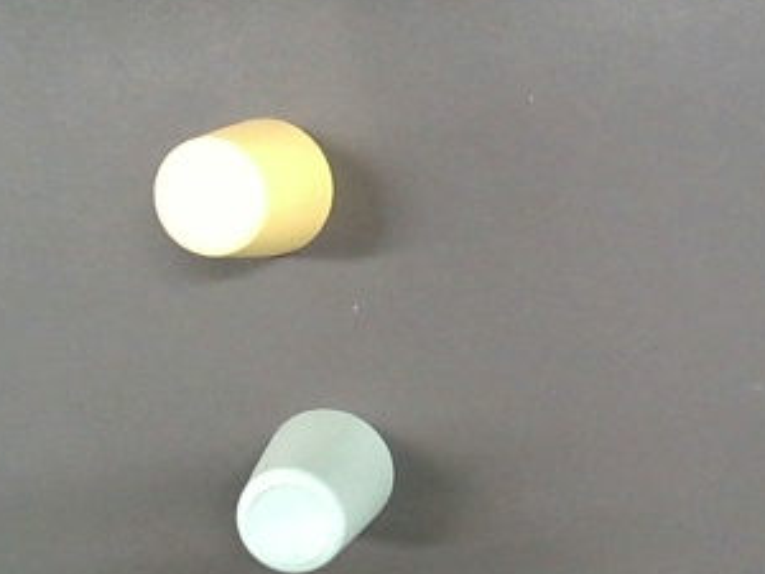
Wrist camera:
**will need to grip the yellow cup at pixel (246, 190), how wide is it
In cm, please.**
roughly 6.6 cm

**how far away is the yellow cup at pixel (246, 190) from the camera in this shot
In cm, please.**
roughly 46.6 cm

